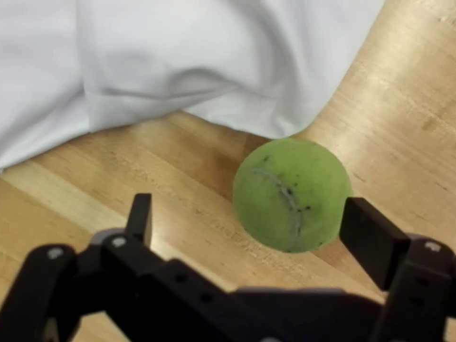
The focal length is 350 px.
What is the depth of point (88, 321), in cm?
28.5
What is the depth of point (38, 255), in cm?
10.3
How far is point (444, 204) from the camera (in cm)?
22.5
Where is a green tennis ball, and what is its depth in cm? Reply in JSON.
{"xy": [291, 181], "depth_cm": 16.8}
